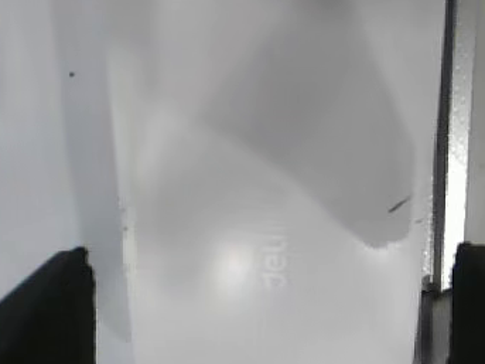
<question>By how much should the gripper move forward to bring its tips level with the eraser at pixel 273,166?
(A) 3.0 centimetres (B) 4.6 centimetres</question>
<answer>(A)</answer>
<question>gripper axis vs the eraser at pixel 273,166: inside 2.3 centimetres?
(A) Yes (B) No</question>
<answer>(A)</answer>
